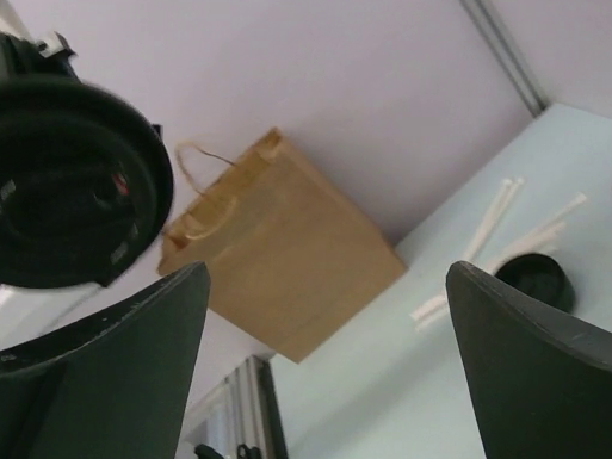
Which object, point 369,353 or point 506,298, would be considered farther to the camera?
point 369,353

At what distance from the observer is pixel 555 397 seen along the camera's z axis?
3.01 inches

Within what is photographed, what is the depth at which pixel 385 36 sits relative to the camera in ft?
2.40

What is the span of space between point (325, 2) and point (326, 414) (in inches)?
24.56

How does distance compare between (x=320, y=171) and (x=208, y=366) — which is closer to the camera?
(x=320, y=171)

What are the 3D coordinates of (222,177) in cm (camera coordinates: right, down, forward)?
(-13.7, -8.7, 77.7)

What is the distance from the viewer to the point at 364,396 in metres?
0.68

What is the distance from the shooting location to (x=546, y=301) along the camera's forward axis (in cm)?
52.9

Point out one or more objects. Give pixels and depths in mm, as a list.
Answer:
- lid (53, 183): 181 mm

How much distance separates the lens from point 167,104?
0.72 meters

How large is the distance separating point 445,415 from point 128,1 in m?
0.70

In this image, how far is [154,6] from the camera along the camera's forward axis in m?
0.66

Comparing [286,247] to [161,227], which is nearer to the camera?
[161,227]

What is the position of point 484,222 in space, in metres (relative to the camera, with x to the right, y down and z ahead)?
(0.284, -0.011, 0.724)

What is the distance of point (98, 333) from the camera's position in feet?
0.29

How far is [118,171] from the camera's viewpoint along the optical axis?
188mm

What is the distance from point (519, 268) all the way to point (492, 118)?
0.37 meters

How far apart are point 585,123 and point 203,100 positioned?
60.4 centimetres
